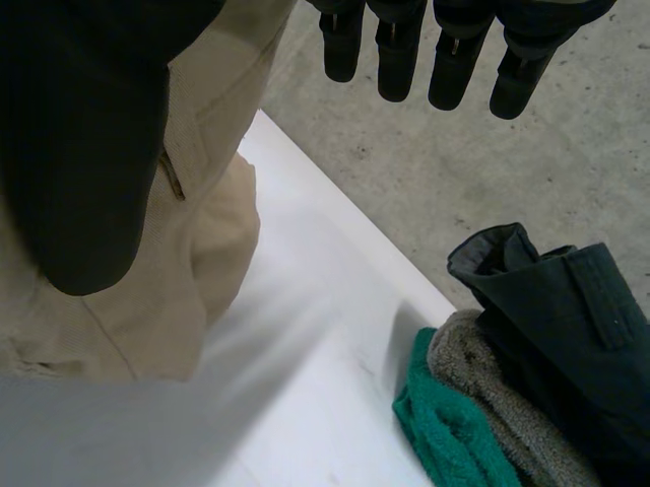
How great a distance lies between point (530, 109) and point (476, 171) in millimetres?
118

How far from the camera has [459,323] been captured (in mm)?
301

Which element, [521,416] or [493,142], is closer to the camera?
[521,416]

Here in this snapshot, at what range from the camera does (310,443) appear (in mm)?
237

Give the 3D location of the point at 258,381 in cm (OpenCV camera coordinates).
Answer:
(-3.8, 8.7, 24.4)

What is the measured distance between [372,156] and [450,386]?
1.542 ft

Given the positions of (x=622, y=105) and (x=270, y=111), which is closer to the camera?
(x=622, y=105)

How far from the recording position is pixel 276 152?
23.54 inches

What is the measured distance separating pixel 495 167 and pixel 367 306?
35.5cm

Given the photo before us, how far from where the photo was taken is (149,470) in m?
0.167

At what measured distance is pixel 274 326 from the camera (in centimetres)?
29.4

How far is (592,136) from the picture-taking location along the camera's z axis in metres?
0.580

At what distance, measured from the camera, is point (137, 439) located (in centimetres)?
17.2

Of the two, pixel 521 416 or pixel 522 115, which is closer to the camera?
pixel 521 416

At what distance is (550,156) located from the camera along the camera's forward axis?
1.975ft

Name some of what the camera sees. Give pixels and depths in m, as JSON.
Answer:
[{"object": "green towel", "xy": [447, 431], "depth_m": 0.273}, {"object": "grey towel", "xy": [498, 397], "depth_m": 0.272}, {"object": "dark jacket", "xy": [569, 325], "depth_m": 0.231}]

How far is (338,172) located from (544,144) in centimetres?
32.8

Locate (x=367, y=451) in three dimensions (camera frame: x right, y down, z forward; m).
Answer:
(0.030, 0.141, 0.265)
